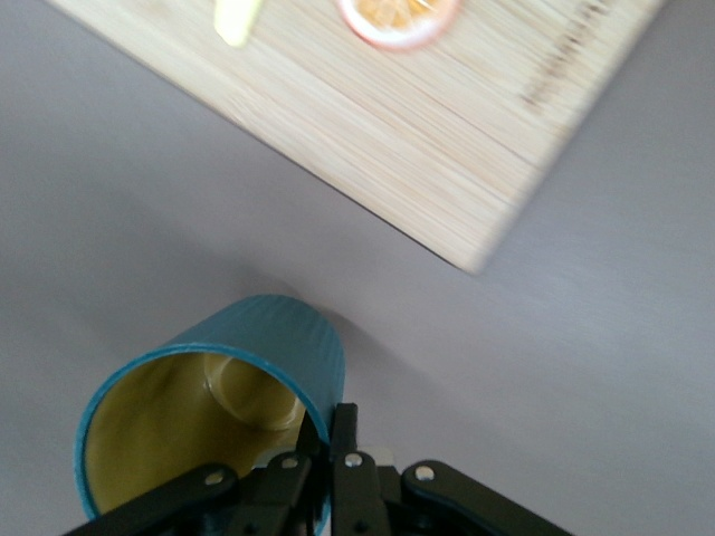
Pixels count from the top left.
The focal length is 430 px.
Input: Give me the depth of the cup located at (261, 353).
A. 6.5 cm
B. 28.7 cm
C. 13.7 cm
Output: C
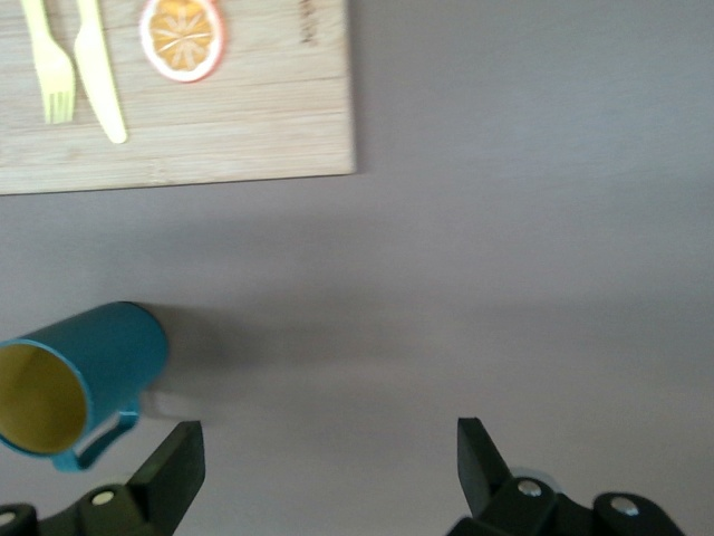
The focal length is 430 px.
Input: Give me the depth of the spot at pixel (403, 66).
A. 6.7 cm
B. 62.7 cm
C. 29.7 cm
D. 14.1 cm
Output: C
